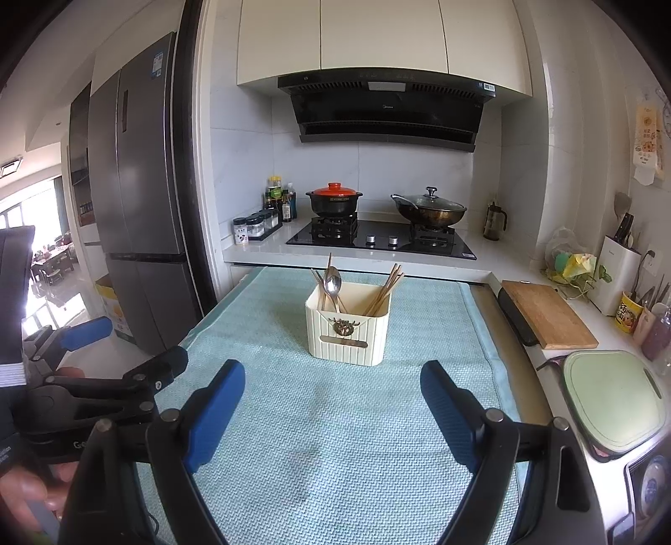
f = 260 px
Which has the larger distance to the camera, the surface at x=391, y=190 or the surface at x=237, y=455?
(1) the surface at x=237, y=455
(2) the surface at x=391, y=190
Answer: 2
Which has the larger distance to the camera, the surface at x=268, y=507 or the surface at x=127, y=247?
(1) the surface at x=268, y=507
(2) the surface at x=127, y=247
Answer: 2
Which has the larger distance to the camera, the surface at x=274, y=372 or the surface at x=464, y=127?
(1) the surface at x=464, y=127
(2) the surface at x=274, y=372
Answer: 1
